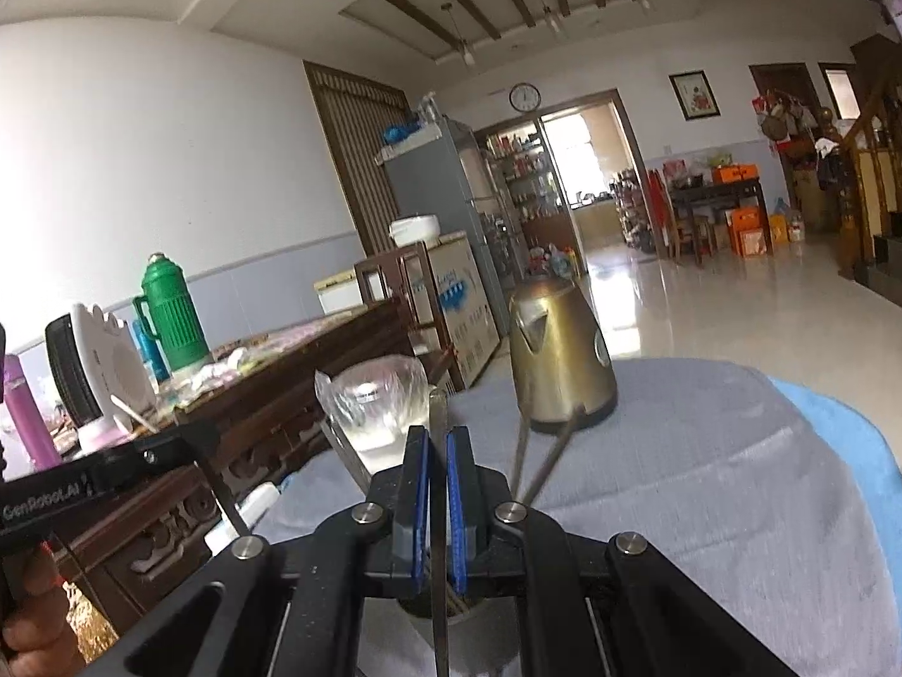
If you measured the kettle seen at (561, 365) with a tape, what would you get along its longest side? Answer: Somewhere around 7.7 in.
